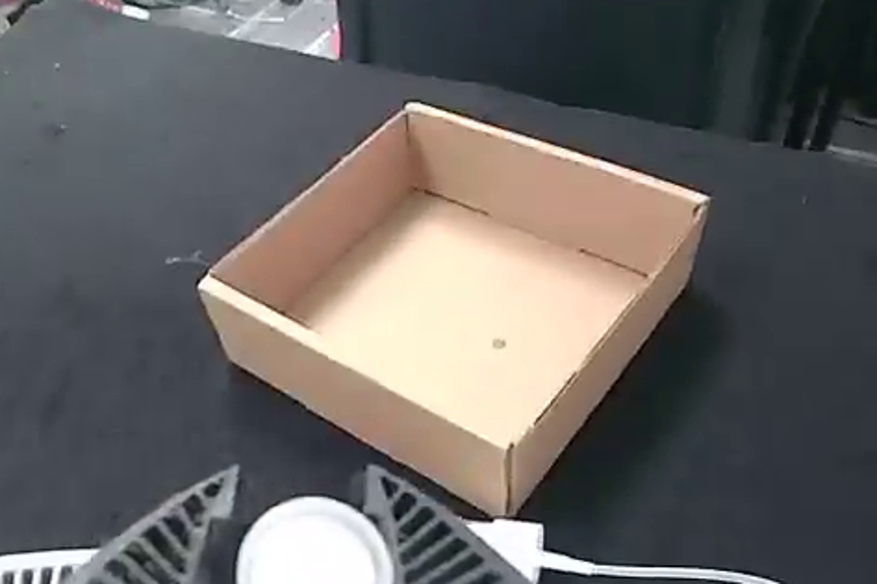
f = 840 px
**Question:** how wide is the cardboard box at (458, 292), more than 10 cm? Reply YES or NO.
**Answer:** YES

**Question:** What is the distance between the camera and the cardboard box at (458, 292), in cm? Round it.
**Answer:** 37 cm

